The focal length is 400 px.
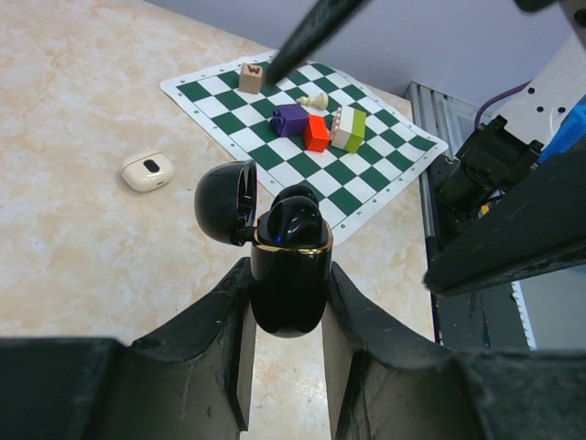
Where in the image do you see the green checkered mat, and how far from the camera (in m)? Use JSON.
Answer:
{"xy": [369, 179], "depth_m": 0.559}

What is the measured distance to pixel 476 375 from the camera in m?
0.03

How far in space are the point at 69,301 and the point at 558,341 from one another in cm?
53.8

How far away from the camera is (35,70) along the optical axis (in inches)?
19.24

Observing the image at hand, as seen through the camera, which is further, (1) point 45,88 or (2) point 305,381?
(1) point 45,88

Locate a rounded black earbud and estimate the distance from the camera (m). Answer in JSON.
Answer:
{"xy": [296, 218], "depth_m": 0.104}

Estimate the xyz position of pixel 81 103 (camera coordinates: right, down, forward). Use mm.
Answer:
(-259, -143, 479)

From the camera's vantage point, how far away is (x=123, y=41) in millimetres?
581

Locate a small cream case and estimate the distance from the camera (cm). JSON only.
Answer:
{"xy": [146, 170], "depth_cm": 41.7}

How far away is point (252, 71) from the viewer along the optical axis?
1.939ft

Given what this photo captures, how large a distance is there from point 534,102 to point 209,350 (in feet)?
1.59

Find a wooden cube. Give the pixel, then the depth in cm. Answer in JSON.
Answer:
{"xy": [251, 78], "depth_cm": 58.3}

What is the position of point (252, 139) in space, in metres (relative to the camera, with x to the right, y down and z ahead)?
(-0.055, -0.108, 0.534)

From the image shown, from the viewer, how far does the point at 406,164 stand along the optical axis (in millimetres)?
606

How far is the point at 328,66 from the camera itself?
721 millimetres

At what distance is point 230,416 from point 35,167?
423 millimetres

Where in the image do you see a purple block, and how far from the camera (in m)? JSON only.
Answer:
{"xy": [288, 119], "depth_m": 0.534}

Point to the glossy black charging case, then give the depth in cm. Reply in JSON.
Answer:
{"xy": [288, 298], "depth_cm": 10.4}

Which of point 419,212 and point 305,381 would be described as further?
point 419,212

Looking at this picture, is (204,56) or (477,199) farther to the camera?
(204,56)

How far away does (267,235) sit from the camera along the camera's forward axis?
0.10 m

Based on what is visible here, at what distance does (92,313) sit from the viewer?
335mm

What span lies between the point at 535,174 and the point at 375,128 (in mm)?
537
